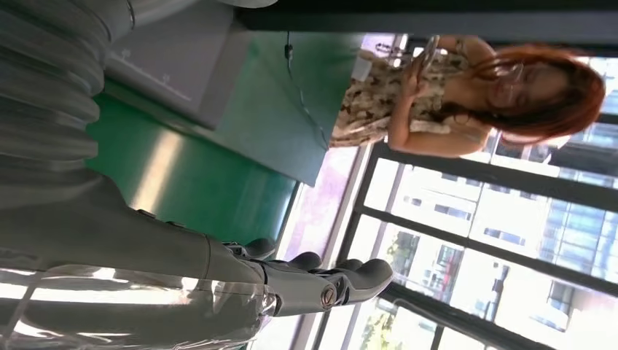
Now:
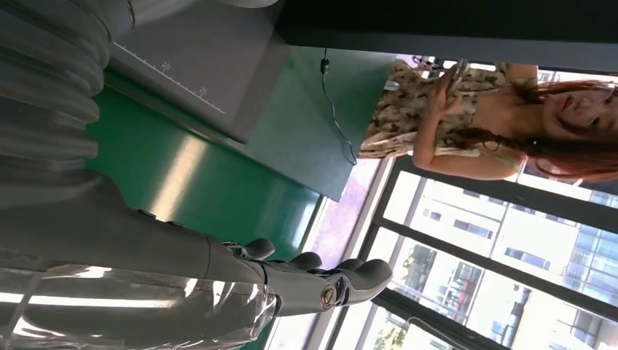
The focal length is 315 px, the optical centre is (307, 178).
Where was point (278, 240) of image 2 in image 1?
[257, 229]
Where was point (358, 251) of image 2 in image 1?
[342, 241]
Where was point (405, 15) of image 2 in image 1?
out of view
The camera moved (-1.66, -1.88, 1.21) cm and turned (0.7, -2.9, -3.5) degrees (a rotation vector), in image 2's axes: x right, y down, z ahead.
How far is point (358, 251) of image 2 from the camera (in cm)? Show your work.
Same point in image 1: (342, 241)
Lens distortion: small
Without the rotation = (342, 241) rotated by (-0.7, 2.9, 3.5) degrees = (354, 248)
Disparity in x = 354 - 358 = -4 px, too small to triangulate
Estimated depth ≈ 214.0 cm
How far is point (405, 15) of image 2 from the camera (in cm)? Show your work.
Same point in image 1: out of view, so can't triangulate
Estimated depth ≈ 27.3 cm
